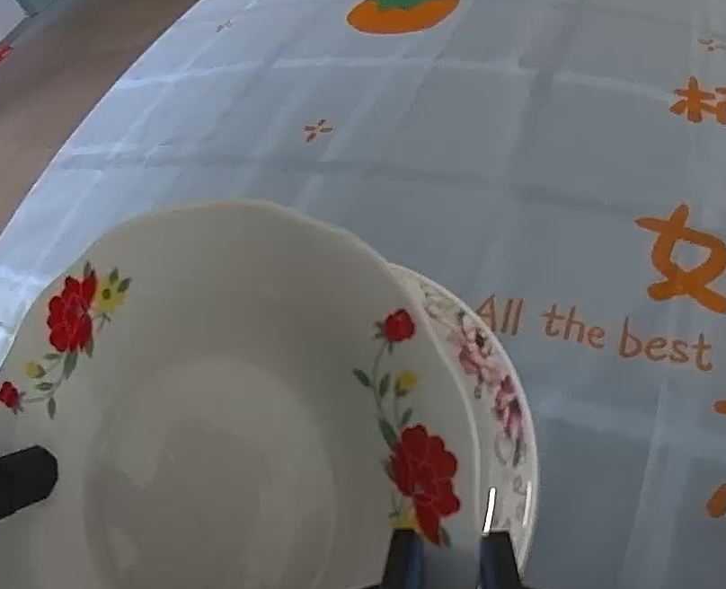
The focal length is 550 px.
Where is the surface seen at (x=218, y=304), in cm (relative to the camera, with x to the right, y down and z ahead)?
(-4.5, 0.2, 16.9)

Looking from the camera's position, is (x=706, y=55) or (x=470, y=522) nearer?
(x=470, y=522)

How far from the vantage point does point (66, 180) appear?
1.363 ft

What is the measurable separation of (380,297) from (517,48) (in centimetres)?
27.5

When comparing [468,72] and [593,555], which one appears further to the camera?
[468,72]

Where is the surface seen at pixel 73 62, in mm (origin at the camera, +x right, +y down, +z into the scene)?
(-1902, -1592, 3015)

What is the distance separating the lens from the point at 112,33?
119.05 inches

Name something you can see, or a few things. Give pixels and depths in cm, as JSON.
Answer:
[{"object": "pink-patterned plate", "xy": [504, 414], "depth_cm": 16.2}]

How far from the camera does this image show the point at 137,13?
10.106ft

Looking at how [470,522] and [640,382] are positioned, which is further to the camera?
[640,382]

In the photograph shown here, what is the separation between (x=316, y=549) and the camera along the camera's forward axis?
0.471 ft

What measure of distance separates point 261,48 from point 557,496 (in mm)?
405

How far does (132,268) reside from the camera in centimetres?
17.2

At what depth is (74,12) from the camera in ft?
12.760

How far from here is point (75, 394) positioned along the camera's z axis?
0.174 metres

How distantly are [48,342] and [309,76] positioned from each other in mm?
273

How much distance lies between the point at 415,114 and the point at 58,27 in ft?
16.178

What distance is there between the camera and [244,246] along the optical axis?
0.162 meters
